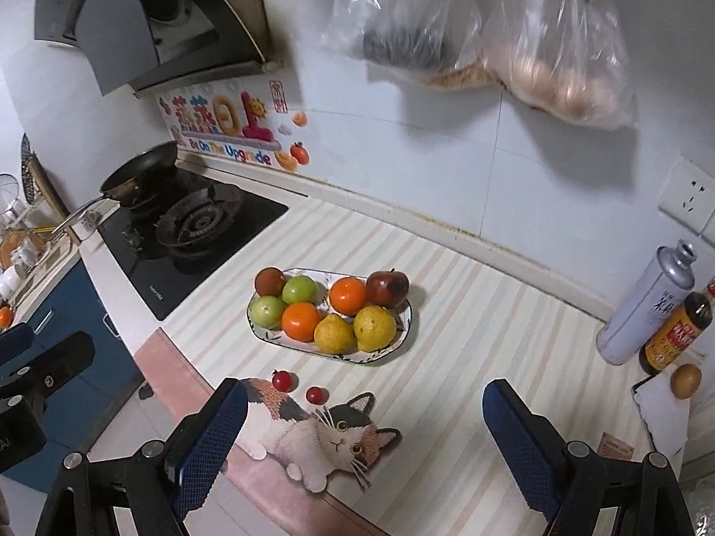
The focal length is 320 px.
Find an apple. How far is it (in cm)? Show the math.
Location: (387, 289)
Opposite edges: (367, 282), (408, 293)
Apparent size = sqrt((408 - 367)**2 + (293 - 282)**2) = 42 px
Physical size ~ 6.5 cm
Distance = focal length * physical size / apparent size = 320 * 6.5 / 42 = 49.5 cm
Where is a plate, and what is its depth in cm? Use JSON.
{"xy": [324, 280], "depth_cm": 57.1}
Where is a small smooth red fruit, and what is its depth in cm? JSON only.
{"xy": [281, 380], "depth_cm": 45.2}
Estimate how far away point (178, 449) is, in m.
0.069
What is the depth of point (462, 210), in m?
0.550
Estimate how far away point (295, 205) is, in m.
0.758
